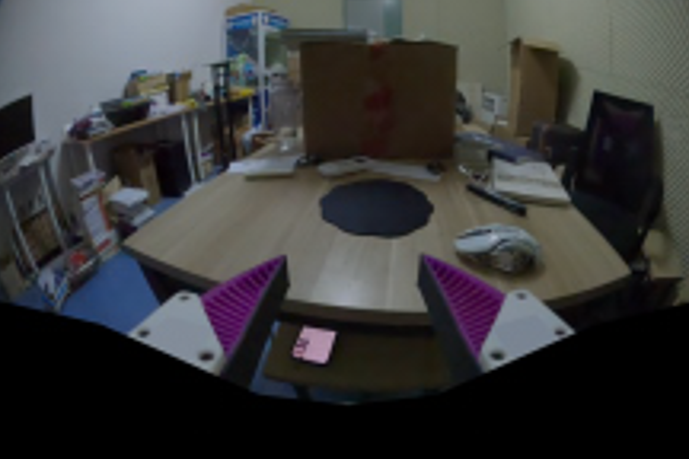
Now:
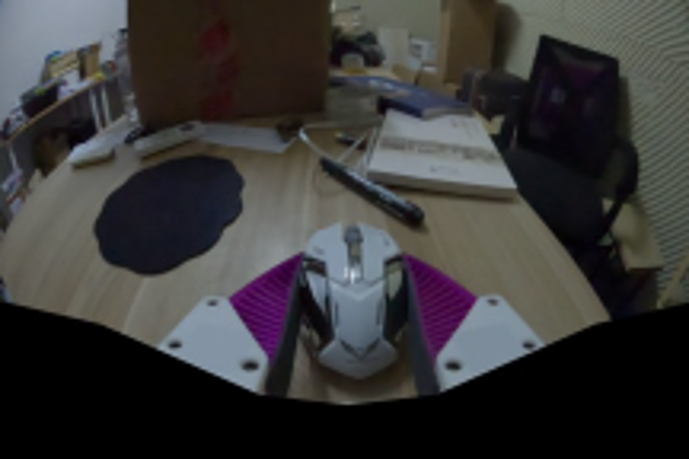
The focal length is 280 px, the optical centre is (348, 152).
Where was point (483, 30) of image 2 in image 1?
[548, 85]
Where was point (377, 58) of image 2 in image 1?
[468, 116]
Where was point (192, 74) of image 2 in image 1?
[359, 123]
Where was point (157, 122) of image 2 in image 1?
[324, 154]
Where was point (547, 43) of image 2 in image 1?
[599, 97]
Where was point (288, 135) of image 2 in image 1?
[437, 171]
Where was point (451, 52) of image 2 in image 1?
[521, 107]
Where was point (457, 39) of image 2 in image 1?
[527, 95]
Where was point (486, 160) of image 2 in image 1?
[554, 187]
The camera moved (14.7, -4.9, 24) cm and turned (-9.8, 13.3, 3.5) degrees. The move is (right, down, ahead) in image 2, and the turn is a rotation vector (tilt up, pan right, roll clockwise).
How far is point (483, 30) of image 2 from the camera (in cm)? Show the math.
Match in image 1: (548, 85)
Lens distortion: too large to triangulate
Estimated depth ≈ 173.1 cm
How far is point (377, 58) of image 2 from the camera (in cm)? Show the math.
Match in image 1: (468, 116)
Lens distortion: too large to triangulate
Estimated depth ≈ 108.0 cm
